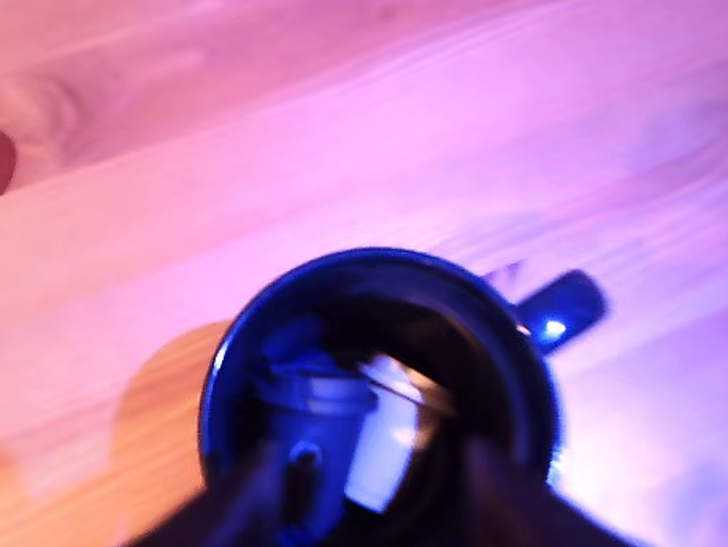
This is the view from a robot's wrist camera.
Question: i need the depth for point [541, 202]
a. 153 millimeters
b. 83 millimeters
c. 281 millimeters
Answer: c.

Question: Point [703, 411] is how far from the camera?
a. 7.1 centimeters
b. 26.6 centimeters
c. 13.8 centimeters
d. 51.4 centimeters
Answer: b.

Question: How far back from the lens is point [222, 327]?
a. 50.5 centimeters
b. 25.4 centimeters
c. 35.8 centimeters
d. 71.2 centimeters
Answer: b.

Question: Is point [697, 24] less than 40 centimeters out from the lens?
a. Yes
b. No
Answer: a.

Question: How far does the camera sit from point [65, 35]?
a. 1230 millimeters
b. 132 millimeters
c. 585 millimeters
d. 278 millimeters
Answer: d.

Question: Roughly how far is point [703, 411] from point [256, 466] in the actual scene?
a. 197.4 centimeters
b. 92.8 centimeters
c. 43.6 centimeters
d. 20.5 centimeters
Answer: d.

